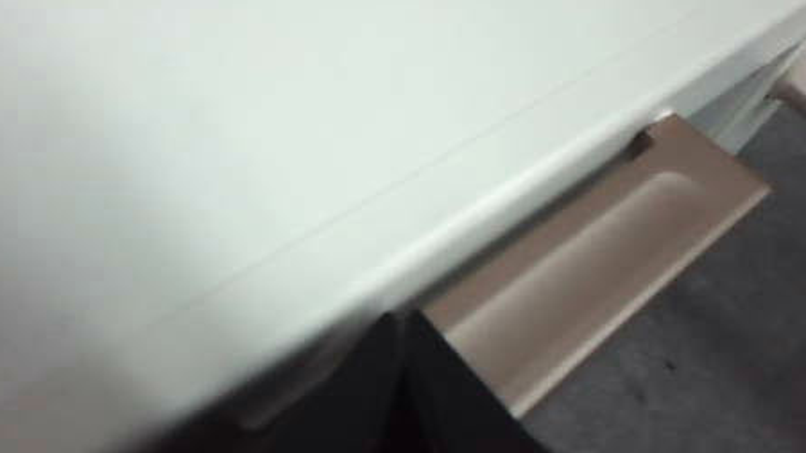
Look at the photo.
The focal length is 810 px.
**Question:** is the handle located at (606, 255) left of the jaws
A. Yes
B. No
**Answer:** B

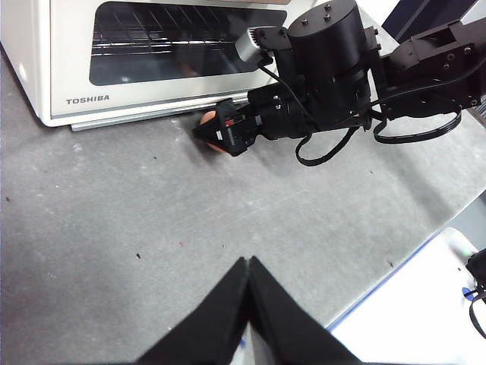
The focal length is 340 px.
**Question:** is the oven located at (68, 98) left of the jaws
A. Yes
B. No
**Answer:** A

